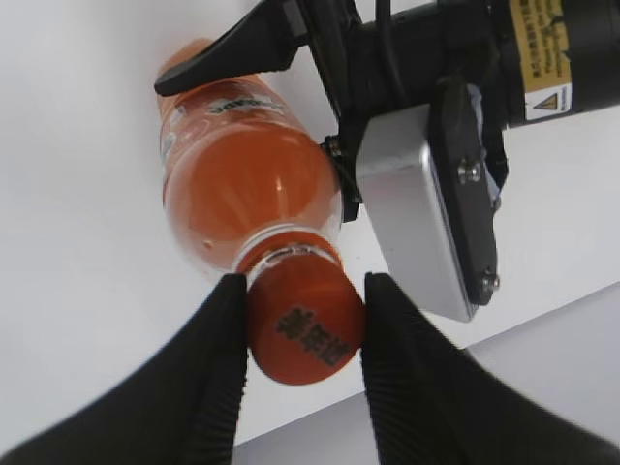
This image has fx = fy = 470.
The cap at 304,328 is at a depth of 106 millimeters.
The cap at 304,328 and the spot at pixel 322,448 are 481 millimeters apart.
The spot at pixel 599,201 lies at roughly 501 millimeters from the camera.
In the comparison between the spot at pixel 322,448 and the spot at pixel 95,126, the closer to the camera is the spot at pixel 95,126.
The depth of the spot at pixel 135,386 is 75 millimeters.
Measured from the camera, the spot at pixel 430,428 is 65 millimeters away.
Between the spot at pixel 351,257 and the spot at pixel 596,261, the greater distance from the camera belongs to the spot at pixel 596,261.
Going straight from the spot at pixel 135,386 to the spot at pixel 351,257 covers 362 millimeters.
